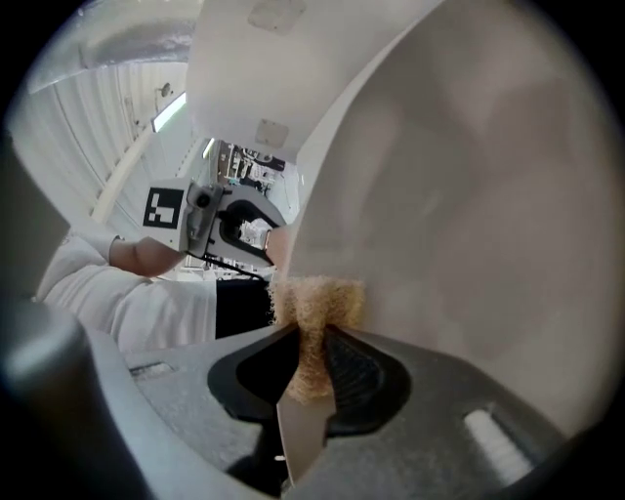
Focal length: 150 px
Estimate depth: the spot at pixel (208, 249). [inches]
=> About 7.1 inches.
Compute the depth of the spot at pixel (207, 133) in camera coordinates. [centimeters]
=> About 21.1 centimeters.
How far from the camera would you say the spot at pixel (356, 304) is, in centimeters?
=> About 11.4 centimeters.
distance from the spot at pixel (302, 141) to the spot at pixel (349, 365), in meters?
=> About 0.342 meters.
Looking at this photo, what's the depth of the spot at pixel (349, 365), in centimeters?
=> About 7.3 centimeters.
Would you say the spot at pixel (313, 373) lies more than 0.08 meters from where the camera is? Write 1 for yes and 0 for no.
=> 1
